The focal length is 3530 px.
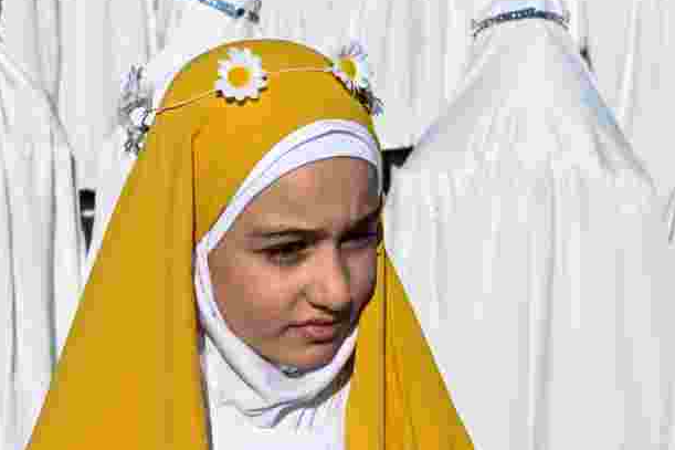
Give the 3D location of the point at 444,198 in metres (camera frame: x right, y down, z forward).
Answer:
(0.27, -0.07, 8.99)

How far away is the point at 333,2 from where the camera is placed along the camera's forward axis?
872 inches

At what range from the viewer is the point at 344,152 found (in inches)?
148

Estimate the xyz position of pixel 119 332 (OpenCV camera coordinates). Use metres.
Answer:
(-0.23, 0.12, 3.79)

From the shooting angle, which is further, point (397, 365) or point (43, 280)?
point (43, 280)

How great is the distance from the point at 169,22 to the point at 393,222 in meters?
1.00

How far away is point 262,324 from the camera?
3.77 meters

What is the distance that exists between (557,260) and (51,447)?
5199 millimetres

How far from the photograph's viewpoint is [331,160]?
12.2ft

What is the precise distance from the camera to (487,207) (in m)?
8.94

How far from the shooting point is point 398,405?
407cm

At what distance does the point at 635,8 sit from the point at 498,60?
10.8 m

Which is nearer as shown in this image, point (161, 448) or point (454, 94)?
point (161, 448)

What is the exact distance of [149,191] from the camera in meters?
3.76

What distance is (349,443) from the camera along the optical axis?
401 cm

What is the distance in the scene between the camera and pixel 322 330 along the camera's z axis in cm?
377

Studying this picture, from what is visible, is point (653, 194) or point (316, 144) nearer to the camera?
point (316, 144)

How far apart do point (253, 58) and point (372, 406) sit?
1.51ft

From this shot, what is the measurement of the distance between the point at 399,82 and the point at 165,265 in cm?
1785

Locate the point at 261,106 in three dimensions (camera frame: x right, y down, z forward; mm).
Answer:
(-81, -125, 3740)

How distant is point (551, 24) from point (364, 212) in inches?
212
